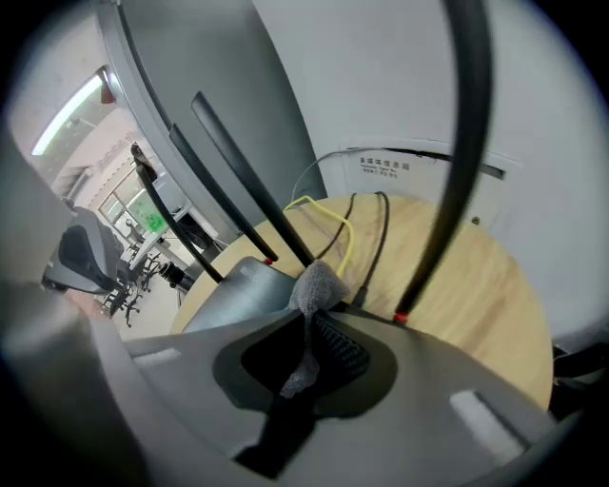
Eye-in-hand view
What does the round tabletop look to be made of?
Light wood or wood laminate
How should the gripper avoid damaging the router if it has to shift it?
Hold the body, not the antennas
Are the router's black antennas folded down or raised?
Raised
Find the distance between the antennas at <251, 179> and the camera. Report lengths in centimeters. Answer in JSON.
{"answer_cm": 9.4}
